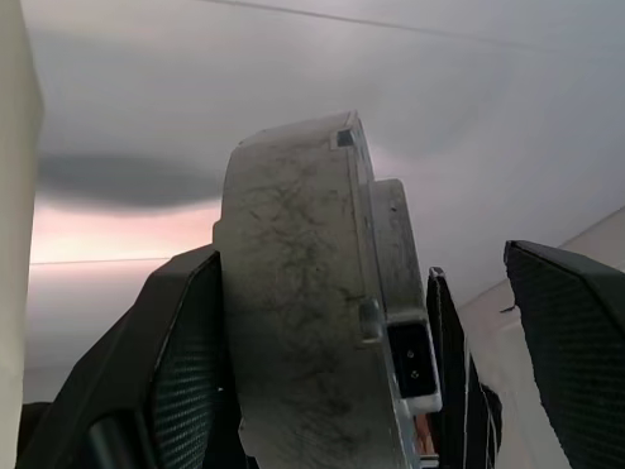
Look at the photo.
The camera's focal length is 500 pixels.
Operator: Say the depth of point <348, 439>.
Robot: Around 8.9cm
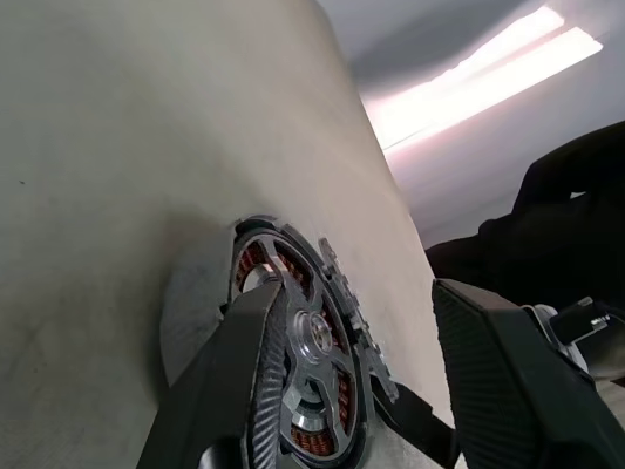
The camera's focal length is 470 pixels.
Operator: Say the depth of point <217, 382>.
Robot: Around 6.7cm
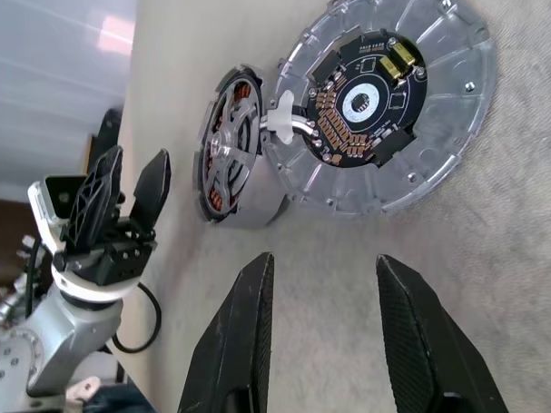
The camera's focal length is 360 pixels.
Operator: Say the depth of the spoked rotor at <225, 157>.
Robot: Around 21.1cm
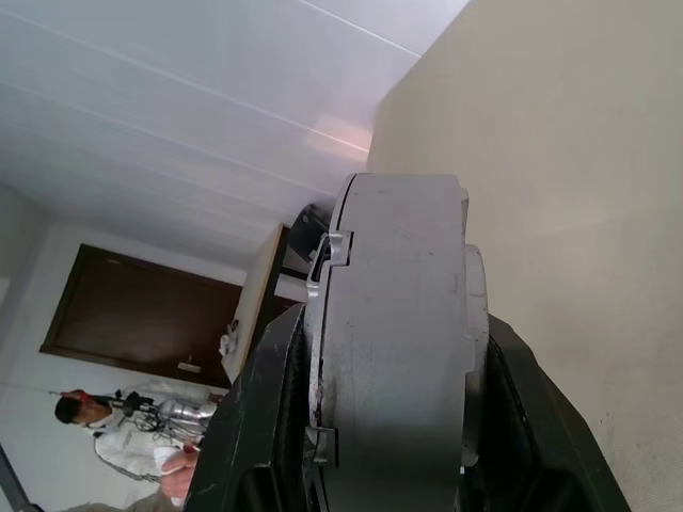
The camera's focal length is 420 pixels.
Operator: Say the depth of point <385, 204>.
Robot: Around 8.8cm
